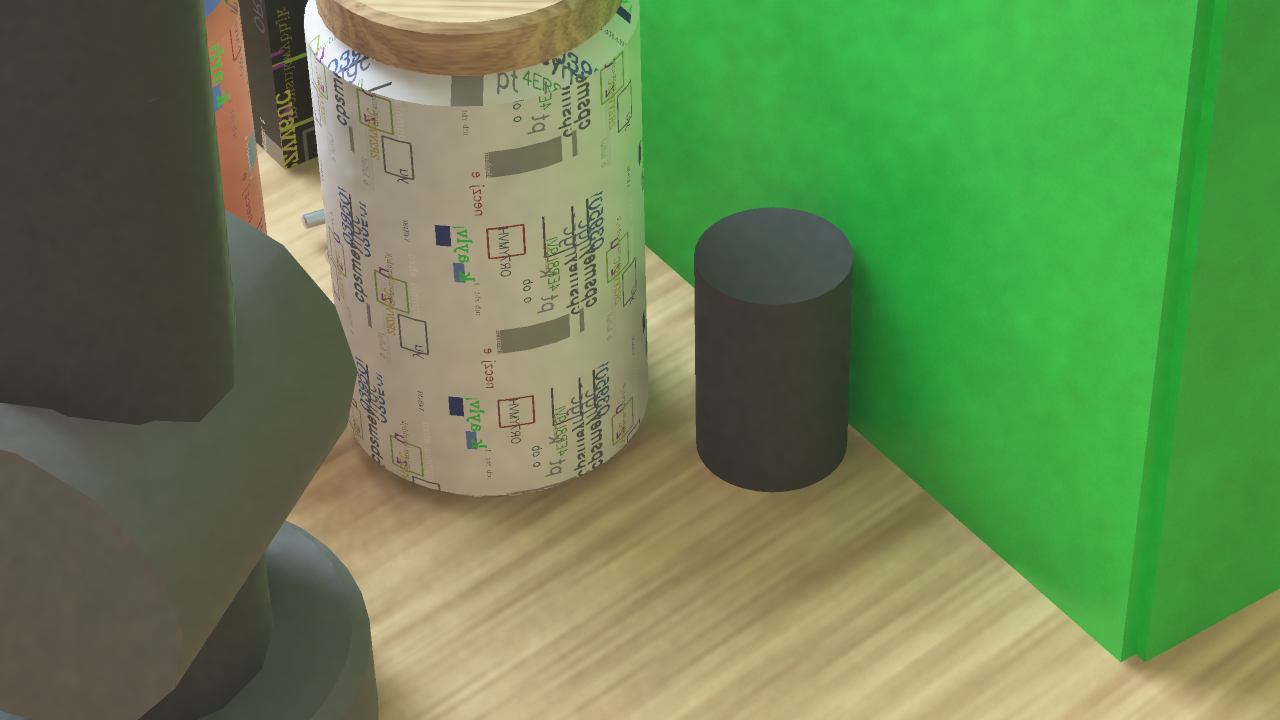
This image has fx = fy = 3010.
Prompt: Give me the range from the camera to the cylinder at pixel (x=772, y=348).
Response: It's about 0.762 meters away.

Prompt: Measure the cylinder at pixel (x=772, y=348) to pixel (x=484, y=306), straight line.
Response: About 0.075 meters, straight-line.

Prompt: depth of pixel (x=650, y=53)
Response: Looks like 0.830 meters.

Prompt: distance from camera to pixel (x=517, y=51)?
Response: The camera is 0.704 meters from pixel (x=517, y=51).

